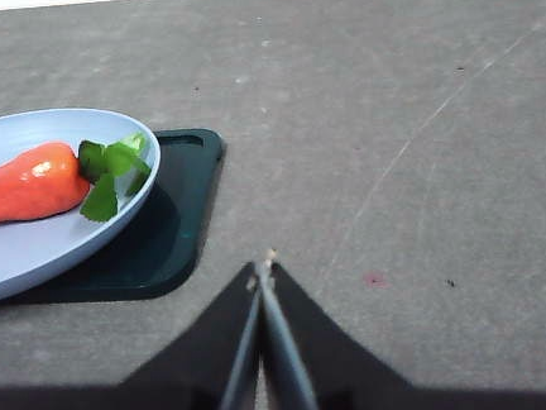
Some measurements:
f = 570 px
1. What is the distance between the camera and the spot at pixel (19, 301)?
30.6 cm, roughly.
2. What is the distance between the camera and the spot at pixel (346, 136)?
40.8 cm, roughly.
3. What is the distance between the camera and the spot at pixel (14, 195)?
32.6 cm, roughly.
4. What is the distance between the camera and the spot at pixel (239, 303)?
10.7 cm, roughly.
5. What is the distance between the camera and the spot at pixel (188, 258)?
30.9 cm, roughly.
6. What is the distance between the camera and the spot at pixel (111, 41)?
61.6 cm, roughly.
